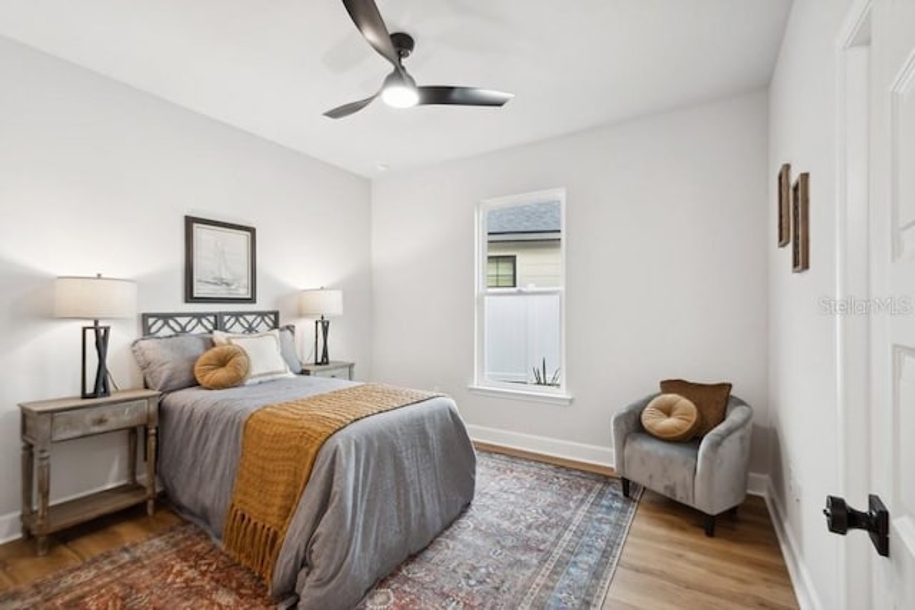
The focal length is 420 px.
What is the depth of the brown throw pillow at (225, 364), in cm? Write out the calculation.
Edges: (193, 367), (250, 367)
Physical span ≈ 37.5 cm
Span in the image = 250 − 193 = 57 px
Depth = focal length × physical span ÷ span in the image = 420 × 37.5 ÷ 57 = 276.3 cm
